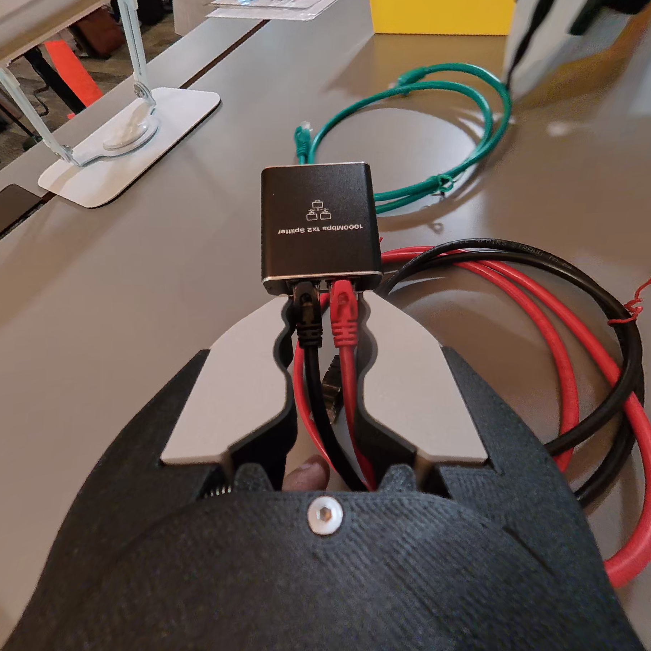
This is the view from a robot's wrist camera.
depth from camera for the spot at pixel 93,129 424 mm
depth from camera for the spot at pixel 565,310 156 mm
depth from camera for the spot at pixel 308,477 148 mm
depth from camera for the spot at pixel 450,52 313 mm
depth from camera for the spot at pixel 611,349 149 mm
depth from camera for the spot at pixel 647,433 121 mm
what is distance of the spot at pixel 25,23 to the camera 217 mm
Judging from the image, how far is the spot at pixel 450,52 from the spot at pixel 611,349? 358 mm
